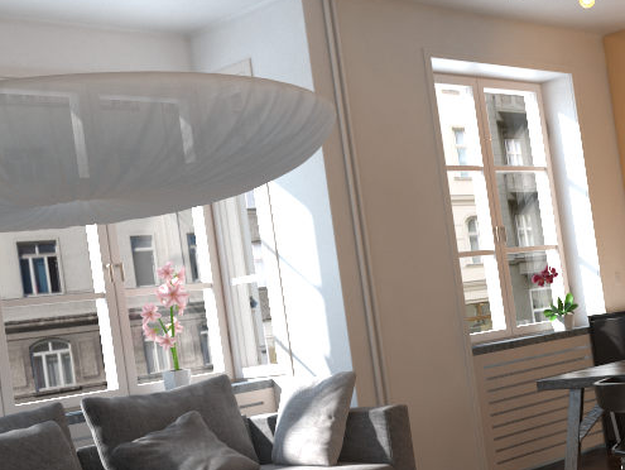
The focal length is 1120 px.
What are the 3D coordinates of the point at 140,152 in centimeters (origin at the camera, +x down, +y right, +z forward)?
(-19, -39, 261)

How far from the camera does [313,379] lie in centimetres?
524

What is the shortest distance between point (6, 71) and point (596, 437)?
13.5 ft

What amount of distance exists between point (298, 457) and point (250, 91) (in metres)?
2.75

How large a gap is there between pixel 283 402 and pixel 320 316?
0.68 metres

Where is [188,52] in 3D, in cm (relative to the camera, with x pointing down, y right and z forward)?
(-103, -69, 647)

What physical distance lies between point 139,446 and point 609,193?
3998 millimetres

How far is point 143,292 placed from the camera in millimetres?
6021

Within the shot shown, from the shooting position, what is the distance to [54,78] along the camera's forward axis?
2413mm

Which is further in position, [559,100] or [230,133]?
[559,100]

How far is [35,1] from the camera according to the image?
5.58 metres

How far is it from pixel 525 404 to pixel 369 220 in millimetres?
1593

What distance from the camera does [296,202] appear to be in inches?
232

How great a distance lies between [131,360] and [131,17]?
1.79m

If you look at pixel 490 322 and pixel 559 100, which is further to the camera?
pixel 490 322

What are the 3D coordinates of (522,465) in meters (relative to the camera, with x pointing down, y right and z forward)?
(1.35, 1.23, 6.42)

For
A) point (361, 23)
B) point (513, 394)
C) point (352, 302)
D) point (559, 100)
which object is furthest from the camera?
point (559, 100)

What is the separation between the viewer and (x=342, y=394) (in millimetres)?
5048

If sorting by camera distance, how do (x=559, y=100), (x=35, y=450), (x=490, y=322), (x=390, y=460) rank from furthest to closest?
(x=490, y=322)
(x=559, y=100)
(x=390, y=460)
(x=35, y=450)

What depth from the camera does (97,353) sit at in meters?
53.4

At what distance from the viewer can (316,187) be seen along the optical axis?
227 inches

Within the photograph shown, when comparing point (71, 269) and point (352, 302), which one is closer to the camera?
point (352, 302)

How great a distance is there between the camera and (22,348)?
52833 mm
